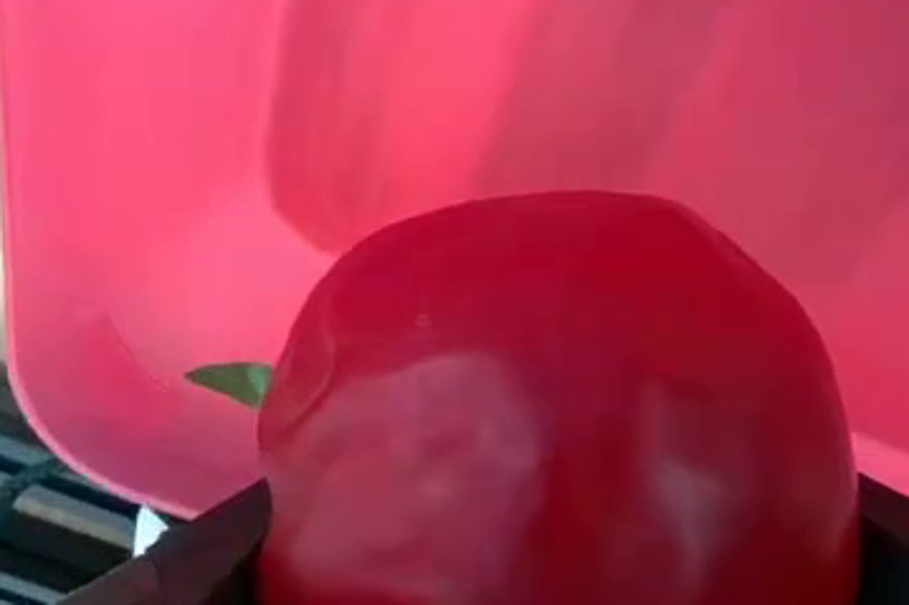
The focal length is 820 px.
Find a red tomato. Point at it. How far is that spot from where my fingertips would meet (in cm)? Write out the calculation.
Where the fingertips would meet: pixel (557, 494), depth: about 11.0 cm
Red tomato: pixel (560, 555), depth: about 6.8 cm
Ahead = object depth - fingertip depth = 6.8 - 11.0 = -4.2 cm
Right of the fingertips: about -0.4 cm
Down from the fingertips: about -0.2 cm
Straight-line distance = sqrt(ahead^2 + right^2 + down^2) = sqrt((-4.2)^2 + (-0.4)^2 + (-0.2)^2) = 4.2 cm
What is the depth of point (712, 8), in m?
0.135
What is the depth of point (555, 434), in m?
0.069
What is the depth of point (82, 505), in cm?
21.4
